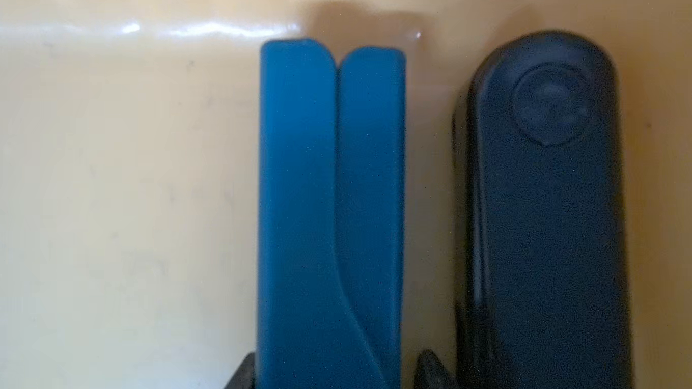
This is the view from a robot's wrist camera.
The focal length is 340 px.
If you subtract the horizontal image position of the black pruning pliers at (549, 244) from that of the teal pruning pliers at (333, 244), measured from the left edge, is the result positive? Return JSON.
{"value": "no"}
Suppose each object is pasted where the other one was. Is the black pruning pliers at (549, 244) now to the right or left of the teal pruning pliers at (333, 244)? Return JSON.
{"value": "left"}
